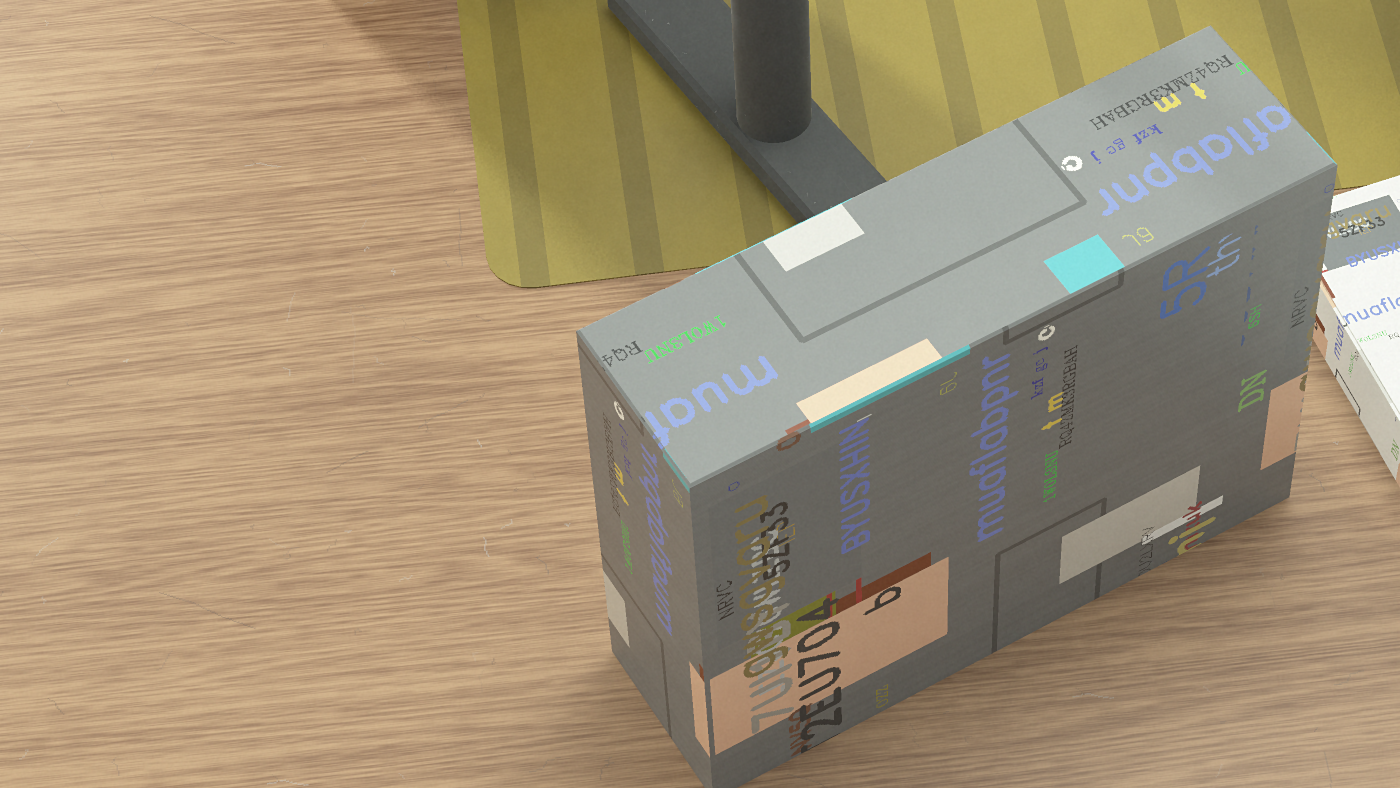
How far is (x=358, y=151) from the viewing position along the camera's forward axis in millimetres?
1256

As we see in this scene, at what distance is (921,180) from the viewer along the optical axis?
1.032 meters

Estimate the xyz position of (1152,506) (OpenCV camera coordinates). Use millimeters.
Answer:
(133, 33, 1114)

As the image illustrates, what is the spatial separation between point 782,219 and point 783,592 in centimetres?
22.3

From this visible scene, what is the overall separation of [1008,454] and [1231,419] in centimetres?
8.8

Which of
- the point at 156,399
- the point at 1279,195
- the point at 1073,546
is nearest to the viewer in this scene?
the point at 1279,195

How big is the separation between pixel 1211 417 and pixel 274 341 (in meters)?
0.308

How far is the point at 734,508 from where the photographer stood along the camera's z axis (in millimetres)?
993

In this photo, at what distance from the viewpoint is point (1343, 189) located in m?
1.229

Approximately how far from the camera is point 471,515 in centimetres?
116.7

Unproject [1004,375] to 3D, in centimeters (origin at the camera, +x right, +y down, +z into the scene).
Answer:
(8.2, -0.5, 101.7)

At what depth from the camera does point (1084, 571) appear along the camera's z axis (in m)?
1.121

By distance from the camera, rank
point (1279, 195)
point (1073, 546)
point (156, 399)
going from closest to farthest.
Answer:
point (1279, 195) < point (1073, 546) < point (156, 399)

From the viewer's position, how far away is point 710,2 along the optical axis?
127.3cm

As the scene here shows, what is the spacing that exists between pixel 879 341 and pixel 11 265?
1.182 ft

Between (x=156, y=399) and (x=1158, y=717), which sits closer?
(x=1158, y=717)

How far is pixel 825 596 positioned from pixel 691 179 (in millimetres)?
232

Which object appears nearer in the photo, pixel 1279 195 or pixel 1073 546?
pixel 1279 195

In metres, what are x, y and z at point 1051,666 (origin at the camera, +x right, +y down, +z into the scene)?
(0.105, 0.081, 1.125)

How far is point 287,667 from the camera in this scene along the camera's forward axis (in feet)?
3.728

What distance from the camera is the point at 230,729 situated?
112.4cm

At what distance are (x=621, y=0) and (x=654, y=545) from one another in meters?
0.300
